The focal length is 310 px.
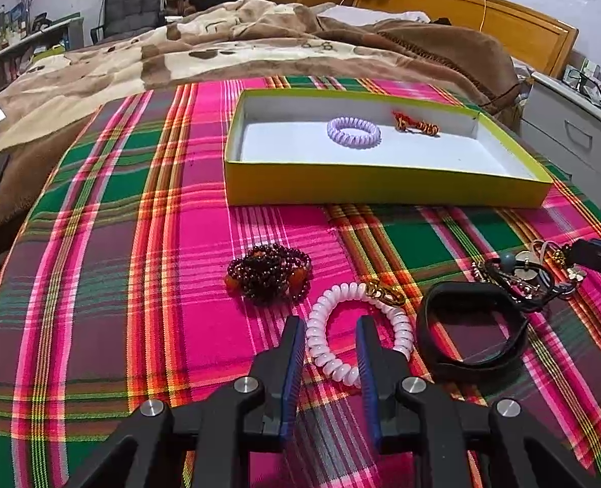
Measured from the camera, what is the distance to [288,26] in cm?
105.3

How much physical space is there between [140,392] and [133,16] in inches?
101.67

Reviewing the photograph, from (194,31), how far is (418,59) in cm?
85.0

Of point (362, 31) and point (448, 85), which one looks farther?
point (362, 31)

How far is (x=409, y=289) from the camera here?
167 millimetres

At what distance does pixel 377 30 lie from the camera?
0.978 m

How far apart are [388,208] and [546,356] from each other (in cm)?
14.8

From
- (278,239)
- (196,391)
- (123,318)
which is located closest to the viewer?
(196,391)

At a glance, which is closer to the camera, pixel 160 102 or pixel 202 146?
pixel 202 146

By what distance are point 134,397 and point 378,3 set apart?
7.165ft

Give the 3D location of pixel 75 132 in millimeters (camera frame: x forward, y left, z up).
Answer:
(412, 395, 188)

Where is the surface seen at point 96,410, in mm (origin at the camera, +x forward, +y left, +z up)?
(105, 96, -75)

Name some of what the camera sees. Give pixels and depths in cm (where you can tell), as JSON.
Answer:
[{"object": "pink coil bracelet", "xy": [317, 330]}, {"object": "purple coil band", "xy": [353, 133]}, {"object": "yellow-green tray", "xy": [383, 186], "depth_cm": 20.5}, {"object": "red-gold trinket", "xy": [416, 123], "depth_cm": 31.2}, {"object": "brown blanket", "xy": [235, 41]}, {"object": "plaid cloth", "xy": [184, 244], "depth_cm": 18.0}]

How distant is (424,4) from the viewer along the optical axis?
4.047 feet

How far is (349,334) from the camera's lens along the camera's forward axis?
146 millimetres

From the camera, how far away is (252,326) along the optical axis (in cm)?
14.7

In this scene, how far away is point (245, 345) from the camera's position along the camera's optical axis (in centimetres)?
13.9

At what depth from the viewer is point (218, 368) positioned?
5.12 inches
